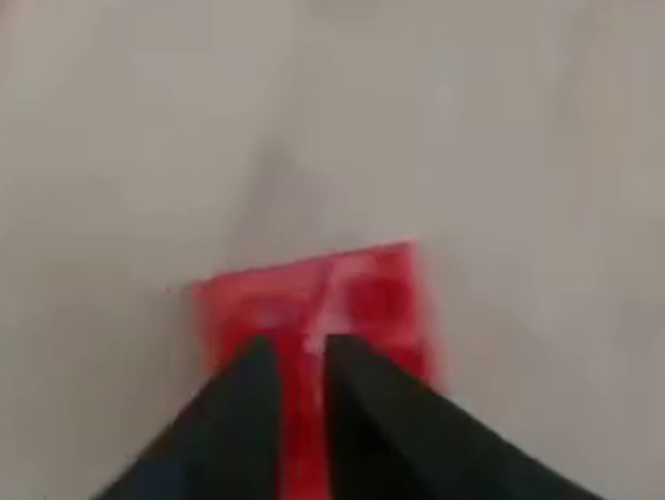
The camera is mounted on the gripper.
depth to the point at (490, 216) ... 0.143 metres
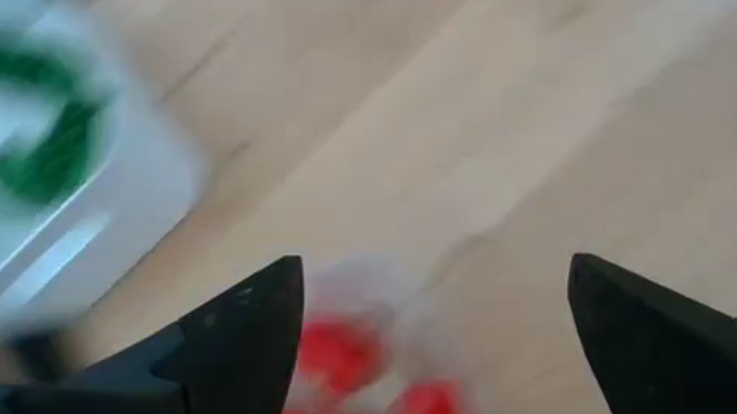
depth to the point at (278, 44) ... 0.292 metres
